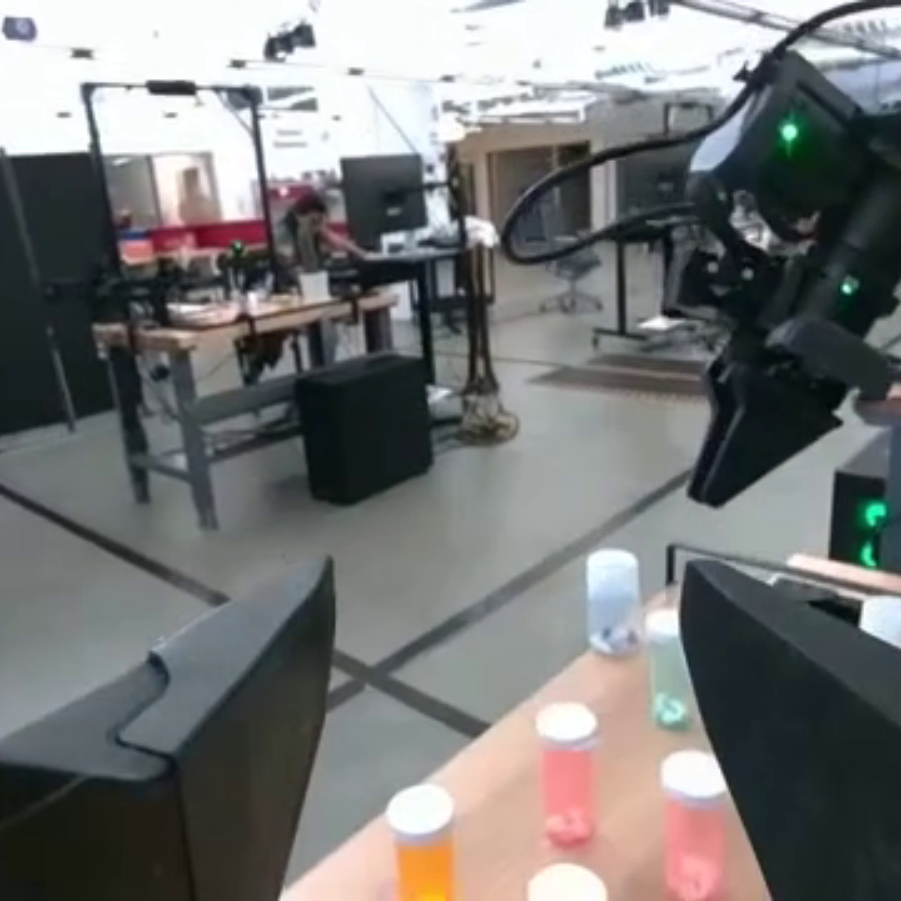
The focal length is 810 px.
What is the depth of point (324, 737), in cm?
210.7
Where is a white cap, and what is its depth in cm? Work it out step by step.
Pixel: (421, 812)
Edges: (390, 828), (449, 799)
Span in the image = sqrt((449 - 390)^2 + (828 - 799)^2) = 66 px
Actual span: about 2.5 cm
Depth = focal length * actual span / span in the image = 810 * 2.5 / 66 = 30.7 cm
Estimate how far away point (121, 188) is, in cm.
435.0
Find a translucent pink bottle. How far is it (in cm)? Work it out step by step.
Pixel: (564, 724)
Edges: (566, 704), (566, 847)
Span in the image = 847 - 704 = 143 px
Actual span: about 6.8 cm
Depth = focal length * actual span / span in the image = 810 * 6.8 / 143 = 38.5 cm
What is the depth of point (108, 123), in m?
4.251
